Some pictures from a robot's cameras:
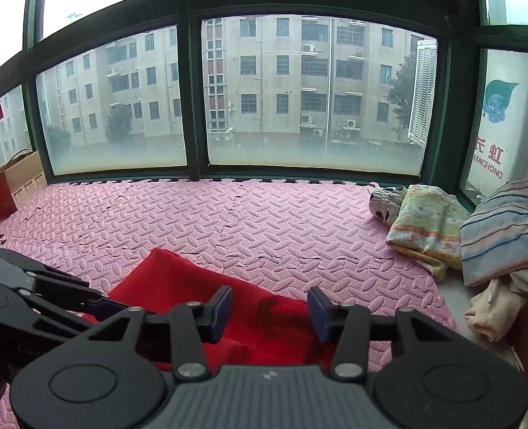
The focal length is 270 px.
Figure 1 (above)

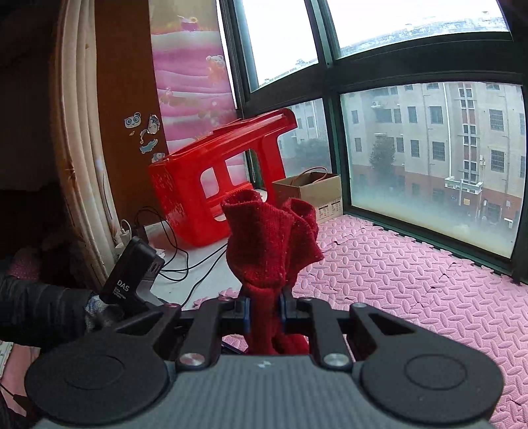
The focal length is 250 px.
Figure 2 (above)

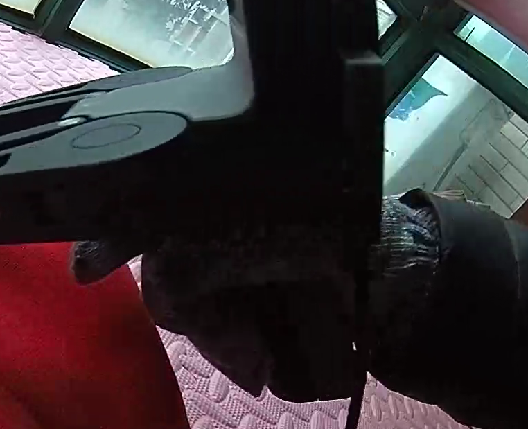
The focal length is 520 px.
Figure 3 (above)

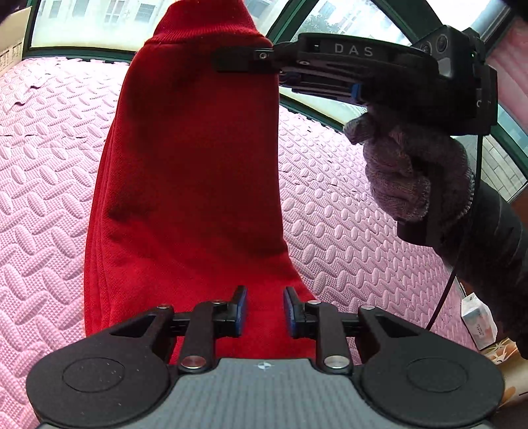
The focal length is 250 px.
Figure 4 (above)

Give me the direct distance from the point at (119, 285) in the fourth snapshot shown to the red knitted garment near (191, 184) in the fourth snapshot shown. 3.4 in
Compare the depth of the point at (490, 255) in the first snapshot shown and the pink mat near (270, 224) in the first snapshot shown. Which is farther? the pink mat near (270, 224) in the first snapshot shown
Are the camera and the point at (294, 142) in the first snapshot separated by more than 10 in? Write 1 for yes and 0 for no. 1
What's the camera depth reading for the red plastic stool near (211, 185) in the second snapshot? 42.2 in
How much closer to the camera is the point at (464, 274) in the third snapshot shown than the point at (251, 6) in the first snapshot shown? 9.6 in
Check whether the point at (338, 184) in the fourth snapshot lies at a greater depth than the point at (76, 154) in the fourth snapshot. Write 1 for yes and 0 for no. 1
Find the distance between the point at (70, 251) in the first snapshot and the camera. 14.9 in
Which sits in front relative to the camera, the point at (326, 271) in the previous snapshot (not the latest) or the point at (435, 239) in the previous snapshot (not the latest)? the point at (326, 271) in the previous snapshot (not the latest)
